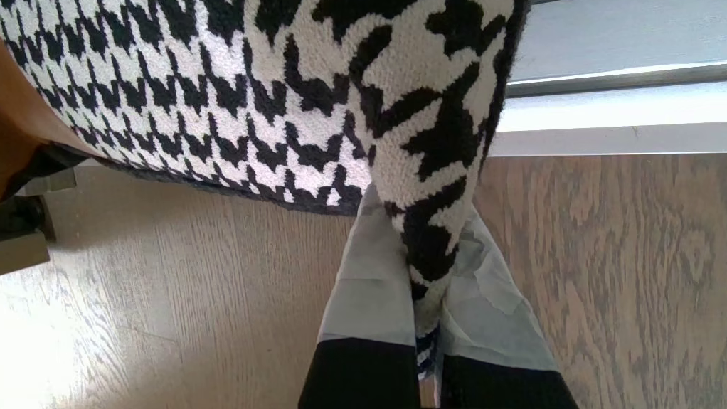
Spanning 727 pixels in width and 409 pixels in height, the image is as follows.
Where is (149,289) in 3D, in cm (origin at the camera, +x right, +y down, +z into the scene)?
(-27.8, 11.0, 59.9)

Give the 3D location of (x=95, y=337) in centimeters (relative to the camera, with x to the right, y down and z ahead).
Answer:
(-41.7, 20.8, 71.7)

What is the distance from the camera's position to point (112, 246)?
2.034ft

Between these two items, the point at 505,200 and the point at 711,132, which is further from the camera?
the point at 505,200

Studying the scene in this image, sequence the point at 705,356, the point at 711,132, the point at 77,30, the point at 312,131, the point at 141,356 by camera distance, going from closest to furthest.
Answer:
the point at 312,131 → the point at 77,30 → the point at 711,132 → the point at 705,356 → the point at 141,356

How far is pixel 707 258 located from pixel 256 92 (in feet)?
0.990

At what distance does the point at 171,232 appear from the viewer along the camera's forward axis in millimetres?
542

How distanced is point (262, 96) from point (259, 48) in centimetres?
1.3

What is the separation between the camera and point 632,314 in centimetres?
31.2

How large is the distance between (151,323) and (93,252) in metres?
0.136

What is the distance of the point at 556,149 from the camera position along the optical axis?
258mm

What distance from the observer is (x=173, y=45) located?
0.127 metres

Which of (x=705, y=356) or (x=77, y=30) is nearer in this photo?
(x=77, y=30)

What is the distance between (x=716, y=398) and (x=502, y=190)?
196 mm

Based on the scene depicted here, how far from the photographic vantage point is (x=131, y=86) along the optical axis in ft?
0.497

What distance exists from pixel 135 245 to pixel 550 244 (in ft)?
1.639

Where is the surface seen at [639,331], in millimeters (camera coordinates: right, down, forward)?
(192, 88, 312)

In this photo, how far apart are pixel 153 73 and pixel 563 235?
28.2cm

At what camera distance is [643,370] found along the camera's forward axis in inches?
12.44

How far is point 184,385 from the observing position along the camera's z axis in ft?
2.012

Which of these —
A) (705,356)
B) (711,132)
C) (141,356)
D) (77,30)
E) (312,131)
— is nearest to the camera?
(312,131)

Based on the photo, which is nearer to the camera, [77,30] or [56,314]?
[77,30]

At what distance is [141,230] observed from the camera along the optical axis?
0.573 metres
